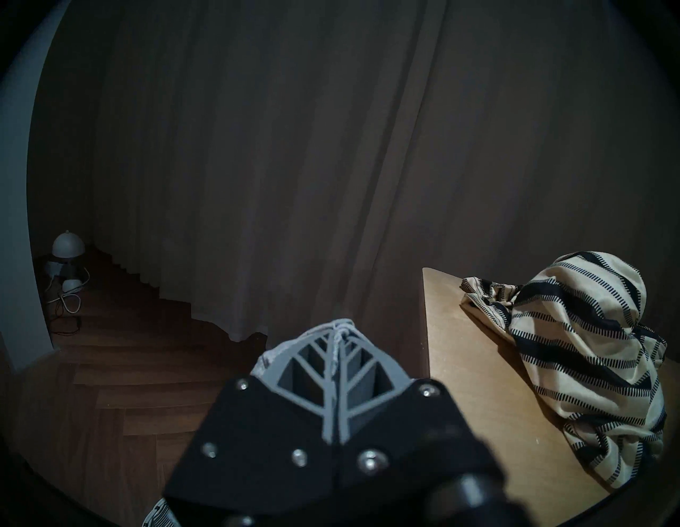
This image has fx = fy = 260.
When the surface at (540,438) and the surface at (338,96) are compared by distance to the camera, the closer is the surface at (540,438).
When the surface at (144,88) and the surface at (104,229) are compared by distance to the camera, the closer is the surface at (144,88).
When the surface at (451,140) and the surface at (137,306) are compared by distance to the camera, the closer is the surface at (451,140).
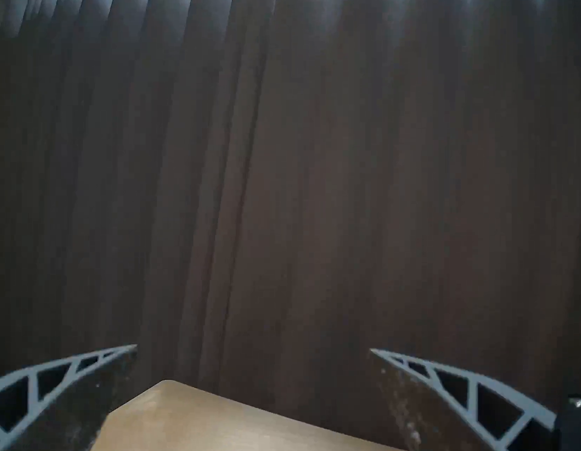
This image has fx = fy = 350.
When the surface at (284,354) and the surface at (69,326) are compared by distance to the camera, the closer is the surface at (284,354).
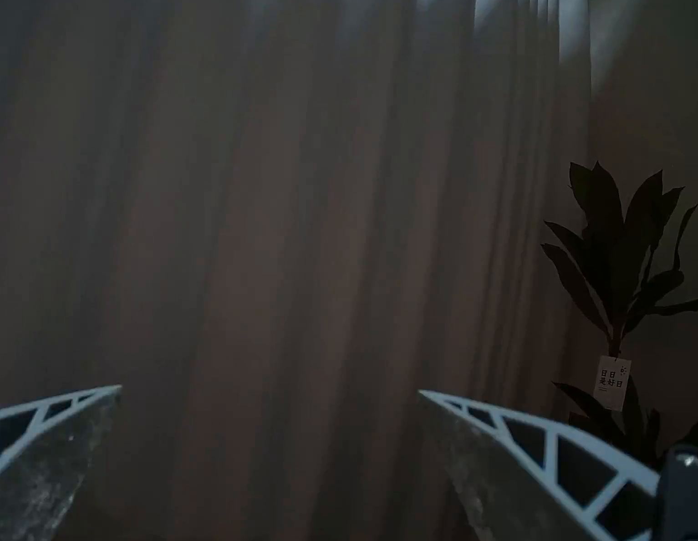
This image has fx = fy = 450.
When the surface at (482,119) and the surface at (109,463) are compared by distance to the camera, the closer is the surface at (109,463).
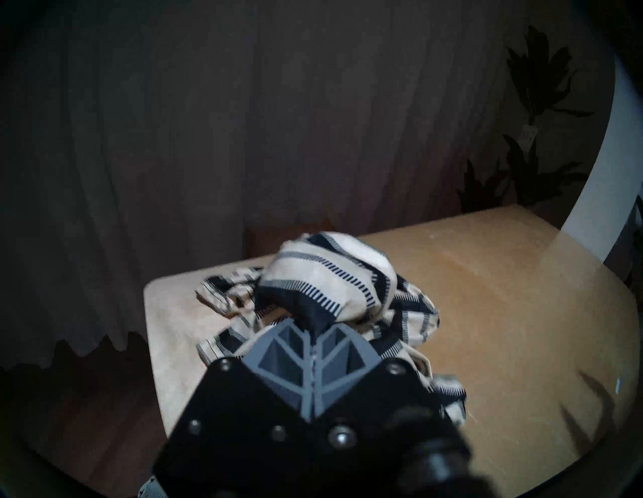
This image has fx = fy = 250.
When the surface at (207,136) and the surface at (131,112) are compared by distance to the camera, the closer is the surface at (131,112).
